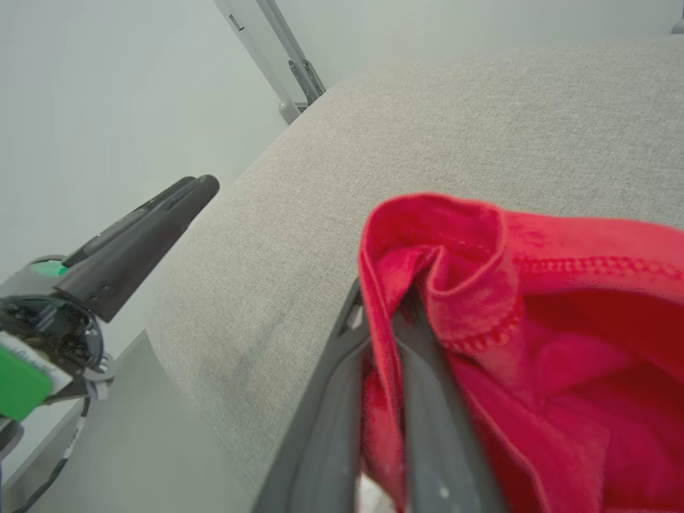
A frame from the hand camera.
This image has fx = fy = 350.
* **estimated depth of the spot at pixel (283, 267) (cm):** 32.3
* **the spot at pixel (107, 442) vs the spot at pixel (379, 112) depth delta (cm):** 43.8
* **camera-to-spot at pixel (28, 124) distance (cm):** 67.2
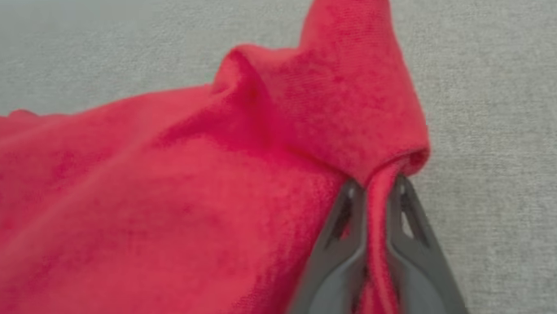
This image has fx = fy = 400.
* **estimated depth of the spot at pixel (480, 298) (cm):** 13.3
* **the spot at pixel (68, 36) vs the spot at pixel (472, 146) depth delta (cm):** 17.6
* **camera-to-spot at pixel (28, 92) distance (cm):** 29.9
